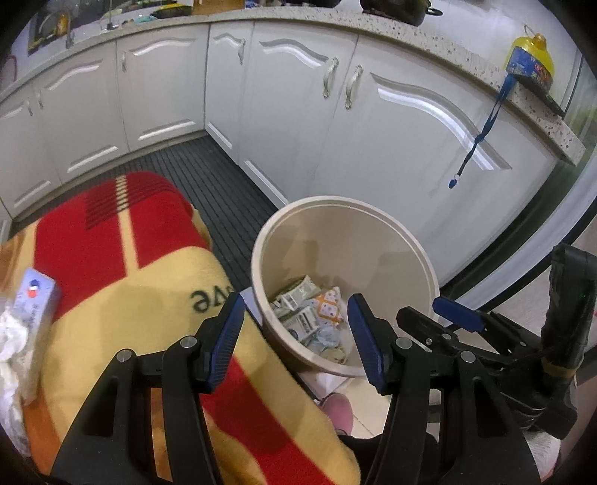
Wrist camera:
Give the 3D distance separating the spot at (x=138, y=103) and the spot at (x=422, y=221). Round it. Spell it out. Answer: Fifty inches
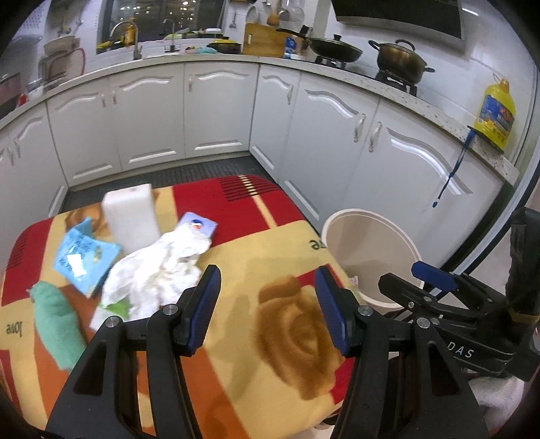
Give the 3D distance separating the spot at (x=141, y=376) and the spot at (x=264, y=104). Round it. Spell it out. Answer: Fifty-two inches
